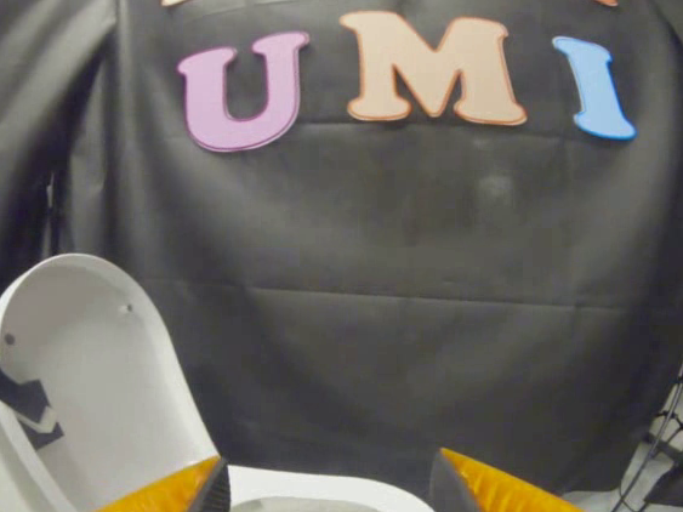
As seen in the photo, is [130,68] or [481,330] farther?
[130,68]

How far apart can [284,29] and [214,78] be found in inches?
8.12

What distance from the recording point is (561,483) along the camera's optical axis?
0.715 meters

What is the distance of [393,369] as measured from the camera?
748 mm

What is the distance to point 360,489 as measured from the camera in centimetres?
46.3

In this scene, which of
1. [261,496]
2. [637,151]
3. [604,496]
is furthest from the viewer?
[604,496]

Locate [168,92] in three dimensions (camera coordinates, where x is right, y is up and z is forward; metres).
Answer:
(-0.412, 0.475, 0.835)

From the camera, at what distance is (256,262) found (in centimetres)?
80.0

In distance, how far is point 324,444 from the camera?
0.768m

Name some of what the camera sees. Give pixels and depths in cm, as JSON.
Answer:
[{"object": "lid", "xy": [89, 369], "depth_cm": 42.7}]

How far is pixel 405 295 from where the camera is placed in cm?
75.2

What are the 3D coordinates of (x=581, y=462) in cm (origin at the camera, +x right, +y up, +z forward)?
(60.2, -54.9, 71.5)

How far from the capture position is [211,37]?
79.8cm

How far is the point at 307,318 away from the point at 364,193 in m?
0.305

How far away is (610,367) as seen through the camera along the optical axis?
0.682 meters

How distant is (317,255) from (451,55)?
0.568 meters

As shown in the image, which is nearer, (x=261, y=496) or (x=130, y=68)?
(x=261, y=496)

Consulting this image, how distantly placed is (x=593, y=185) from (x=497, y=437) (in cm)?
63.6
